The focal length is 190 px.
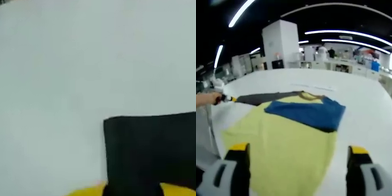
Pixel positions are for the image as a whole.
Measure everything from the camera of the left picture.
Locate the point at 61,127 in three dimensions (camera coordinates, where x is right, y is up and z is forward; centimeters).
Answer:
(-3.8, -2.9, 18.6)

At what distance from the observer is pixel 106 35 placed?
0.366m

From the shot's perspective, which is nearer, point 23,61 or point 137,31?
point 23,61

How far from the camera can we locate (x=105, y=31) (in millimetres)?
382

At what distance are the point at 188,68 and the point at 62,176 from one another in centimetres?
22.0

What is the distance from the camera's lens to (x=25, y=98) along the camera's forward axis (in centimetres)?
23.0

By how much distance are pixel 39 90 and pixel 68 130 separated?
0.087m

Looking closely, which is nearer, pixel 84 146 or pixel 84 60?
pixel 84 146

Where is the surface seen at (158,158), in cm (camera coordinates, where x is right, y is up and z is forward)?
(4.9, -5.0, 14.4)

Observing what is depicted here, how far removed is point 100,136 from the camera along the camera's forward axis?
0.171m

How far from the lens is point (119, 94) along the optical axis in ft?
0.704

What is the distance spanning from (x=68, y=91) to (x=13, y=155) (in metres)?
0.102

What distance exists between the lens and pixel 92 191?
0.102 meters

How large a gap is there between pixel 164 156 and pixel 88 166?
0.064 metres

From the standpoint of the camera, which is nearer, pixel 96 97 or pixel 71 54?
pixel 96 97

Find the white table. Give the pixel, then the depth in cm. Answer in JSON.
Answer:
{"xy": [16, 94], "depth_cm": 24.1}

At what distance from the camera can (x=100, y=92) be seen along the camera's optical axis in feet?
0.731

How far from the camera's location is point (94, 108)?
0.661 ft
